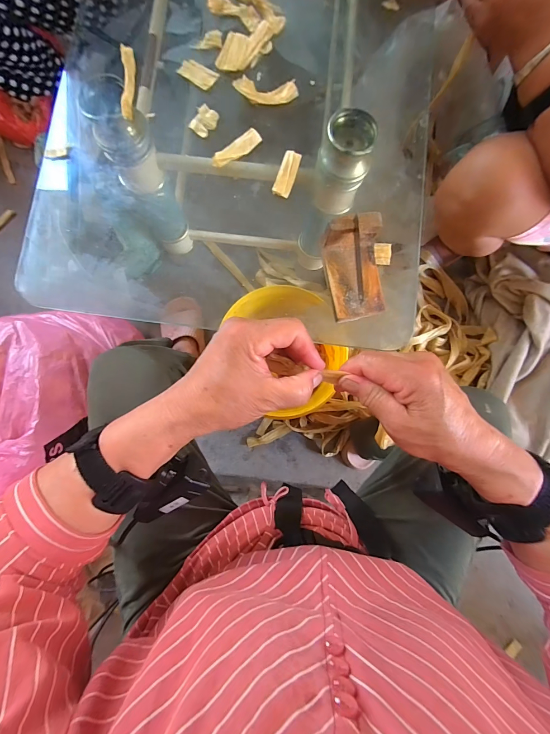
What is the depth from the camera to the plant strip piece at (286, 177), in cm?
40.9
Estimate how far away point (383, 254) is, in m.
0.402
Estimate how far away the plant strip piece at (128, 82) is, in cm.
41.2
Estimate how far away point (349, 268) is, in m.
0.343
